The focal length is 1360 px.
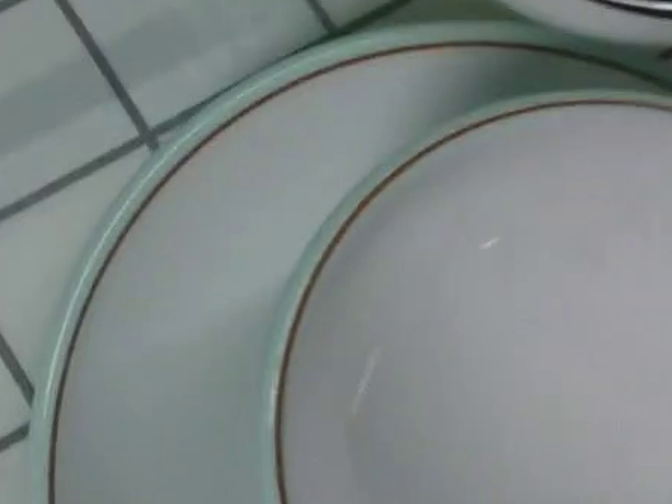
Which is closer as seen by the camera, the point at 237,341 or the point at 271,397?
the point at 271,397

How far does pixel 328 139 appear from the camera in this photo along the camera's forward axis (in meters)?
0.263

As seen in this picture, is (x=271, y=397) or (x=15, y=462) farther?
(x=15, y=462)

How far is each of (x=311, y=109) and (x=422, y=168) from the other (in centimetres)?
3.4

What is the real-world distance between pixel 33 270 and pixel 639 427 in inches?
4.66

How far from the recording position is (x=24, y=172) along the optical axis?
10.55 inches

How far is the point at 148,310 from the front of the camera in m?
0.249

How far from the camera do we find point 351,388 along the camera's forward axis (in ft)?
0.771

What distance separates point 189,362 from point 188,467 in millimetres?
19

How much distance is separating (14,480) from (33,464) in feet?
0.063

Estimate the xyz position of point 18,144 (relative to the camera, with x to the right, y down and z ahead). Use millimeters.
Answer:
(-63, -22, 270)

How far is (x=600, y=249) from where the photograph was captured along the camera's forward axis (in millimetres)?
258

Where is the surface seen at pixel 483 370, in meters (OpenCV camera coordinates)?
(0.027, 0.022, 0.251)

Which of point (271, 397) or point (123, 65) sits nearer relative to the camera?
point (271, 397)

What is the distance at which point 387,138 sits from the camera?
10.42 inches

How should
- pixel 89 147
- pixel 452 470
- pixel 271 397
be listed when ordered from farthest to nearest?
pixel 89 147
pixel 452 470
pixel 271 397

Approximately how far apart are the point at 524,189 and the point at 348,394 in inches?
2.01

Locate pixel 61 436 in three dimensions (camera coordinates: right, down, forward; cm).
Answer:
(-4.8, 3.3, 23.7)

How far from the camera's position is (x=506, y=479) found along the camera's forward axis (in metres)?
0.247

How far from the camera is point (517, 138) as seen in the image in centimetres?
24.4

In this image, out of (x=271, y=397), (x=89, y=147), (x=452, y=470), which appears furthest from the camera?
(x=89, y=147)

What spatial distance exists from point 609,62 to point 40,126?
0.377ft

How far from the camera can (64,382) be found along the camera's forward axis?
24.0cm
